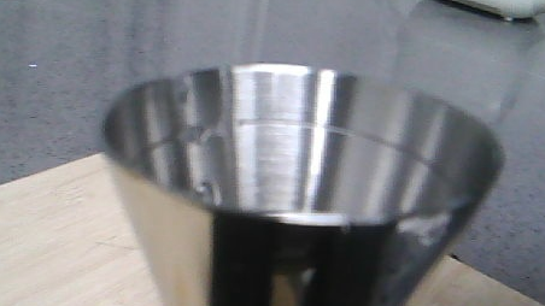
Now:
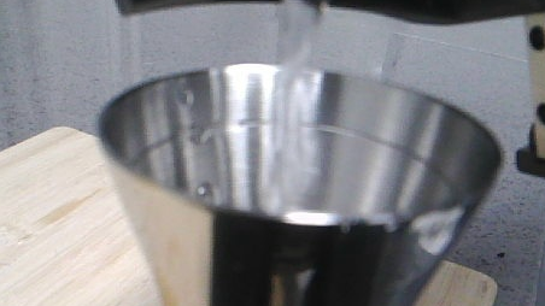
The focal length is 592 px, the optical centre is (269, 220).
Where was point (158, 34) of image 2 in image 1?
[287, 43]
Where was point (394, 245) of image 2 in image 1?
on the gripper
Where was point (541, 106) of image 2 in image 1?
moved
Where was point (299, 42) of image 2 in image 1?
moved
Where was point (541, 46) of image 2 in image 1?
moved
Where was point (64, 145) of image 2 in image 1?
hidden
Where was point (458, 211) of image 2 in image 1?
on the gripper
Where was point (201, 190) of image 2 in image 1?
moved
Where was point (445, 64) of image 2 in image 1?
out of view
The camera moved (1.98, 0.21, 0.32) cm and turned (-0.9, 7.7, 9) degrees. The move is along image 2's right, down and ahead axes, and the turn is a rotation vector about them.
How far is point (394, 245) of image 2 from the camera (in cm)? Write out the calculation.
In image 1: it moves with the camera, so can't triangulate
Depth by eye ≈ 5.7 cm
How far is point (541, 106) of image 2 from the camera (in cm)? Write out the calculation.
In image 1: it moved, so can't triangulate
Depth by eye ≈ 11.7 cm
